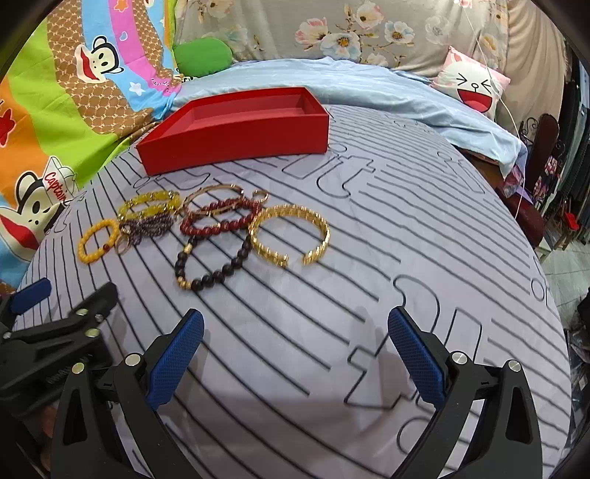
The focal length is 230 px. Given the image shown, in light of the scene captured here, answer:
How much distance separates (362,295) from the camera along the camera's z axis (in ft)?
0.46

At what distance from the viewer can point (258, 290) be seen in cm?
14.5

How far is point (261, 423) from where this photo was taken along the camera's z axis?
3.52 inches

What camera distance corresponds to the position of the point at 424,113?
473 millimetres

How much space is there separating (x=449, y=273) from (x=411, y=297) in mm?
44

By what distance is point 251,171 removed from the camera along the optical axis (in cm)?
23.6

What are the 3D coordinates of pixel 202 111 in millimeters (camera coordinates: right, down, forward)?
(-195, -285, 386)

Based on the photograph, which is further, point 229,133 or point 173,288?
point 229,133

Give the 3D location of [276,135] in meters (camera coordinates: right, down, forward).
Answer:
(-0.022, -0.126, 0.234)

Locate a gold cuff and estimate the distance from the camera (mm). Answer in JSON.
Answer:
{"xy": [290, 236], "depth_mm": 175}

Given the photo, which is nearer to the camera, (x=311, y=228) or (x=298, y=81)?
(x=311, y=228)

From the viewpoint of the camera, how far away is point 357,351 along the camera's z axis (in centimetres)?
11.6

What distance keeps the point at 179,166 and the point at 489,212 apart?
38.2 centimetres

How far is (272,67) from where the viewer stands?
32.09 inches

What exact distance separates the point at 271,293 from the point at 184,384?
3.15 inches

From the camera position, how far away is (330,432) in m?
0.09

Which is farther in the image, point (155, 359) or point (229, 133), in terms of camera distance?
point (229, 133)

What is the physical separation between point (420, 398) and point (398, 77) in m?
1.26
